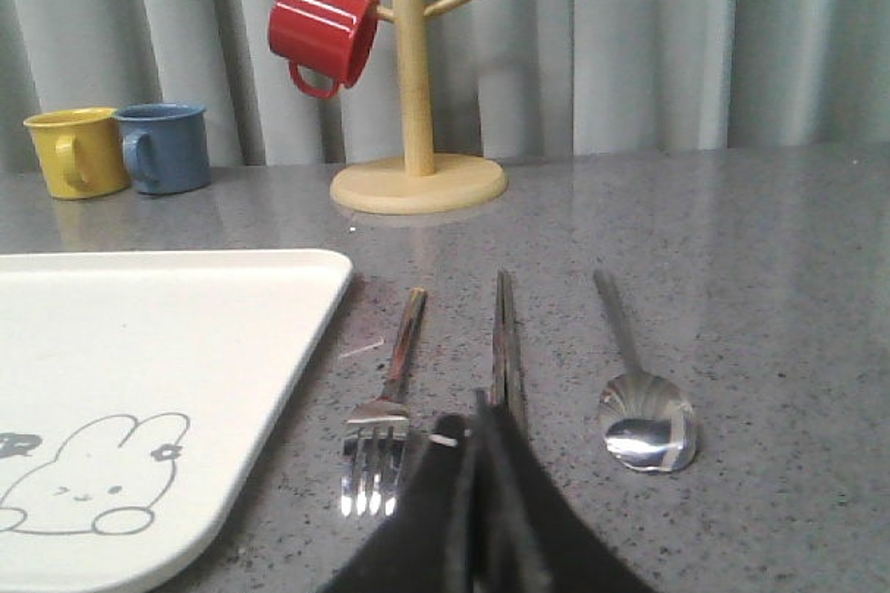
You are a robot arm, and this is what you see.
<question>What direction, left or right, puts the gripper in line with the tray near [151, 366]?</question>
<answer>left</answer>
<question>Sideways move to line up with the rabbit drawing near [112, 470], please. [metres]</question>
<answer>left: 0.137 metres</answer>
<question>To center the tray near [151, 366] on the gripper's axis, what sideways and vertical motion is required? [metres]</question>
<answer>left: 0.154 metres; down: 0.094 metres</answer>
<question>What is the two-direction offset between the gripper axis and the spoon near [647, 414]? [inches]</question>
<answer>right: 2.7 inches; down: 3.3 inches</answer>
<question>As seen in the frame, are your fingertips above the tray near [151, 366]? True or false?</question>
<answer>false</answer>
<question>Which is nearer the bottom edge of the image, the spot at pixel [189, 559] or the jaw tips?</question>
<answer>the spot at pixel [189, 559]</answer>
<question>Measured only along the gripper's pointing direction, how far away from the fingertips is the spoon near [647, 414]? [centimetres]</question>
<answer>15.1 centimetres</answer>
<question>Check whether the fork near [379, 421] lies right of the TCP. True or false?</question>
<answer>false</answer>
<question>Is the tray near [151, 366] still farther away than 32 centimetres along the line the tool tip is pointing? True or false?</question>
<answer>false</answer>
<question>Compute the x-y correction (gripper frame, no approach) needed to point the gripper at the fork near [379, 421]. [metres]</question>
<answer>left: 0.037 metres; down: 0.084 metres</answer>
